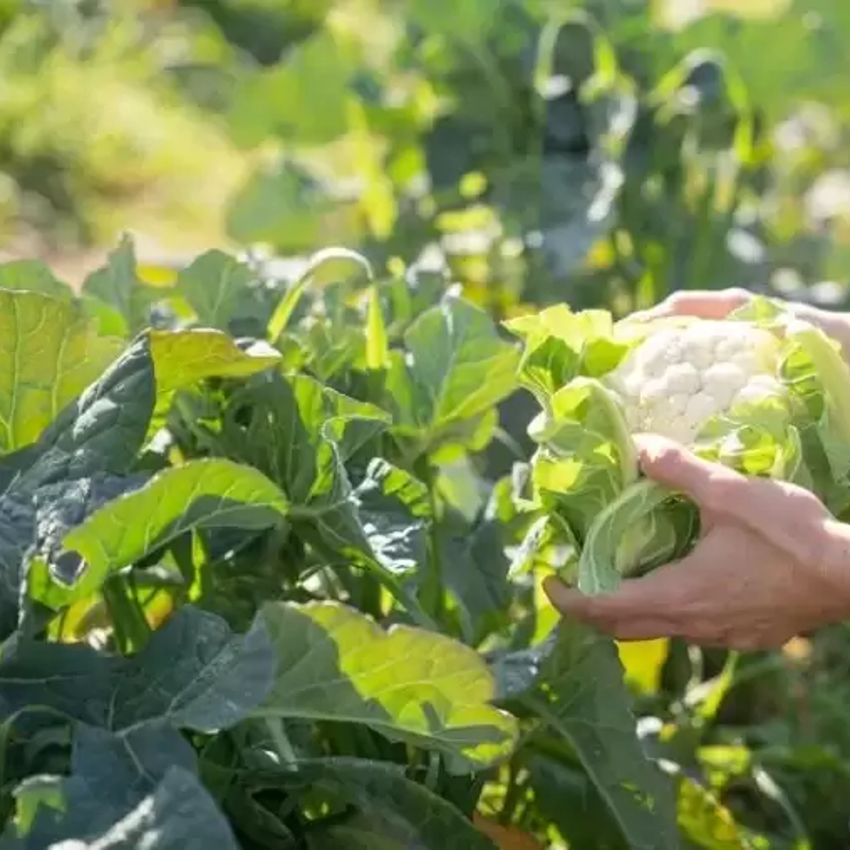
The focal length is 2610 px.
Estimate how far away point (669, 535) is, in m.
1.531
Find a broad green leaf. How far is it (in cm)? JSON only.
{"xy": [146, 679], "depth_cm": 139.2}
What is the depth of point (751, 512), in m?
1.460
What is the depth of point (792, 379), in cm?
155.4
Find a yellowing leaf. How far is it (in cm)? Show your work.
Position in the image: (386, 683)
Endpoints: (259, 616), (517, 733)
Apparent size = sqrt((517 - 259)^2 + (733 - 616)^2) = 283 px
Actual size: about 15.0 cm
Depth = focal length * actual size / apparent size = 2610 * 15.0 / 283 = 138.3 cm
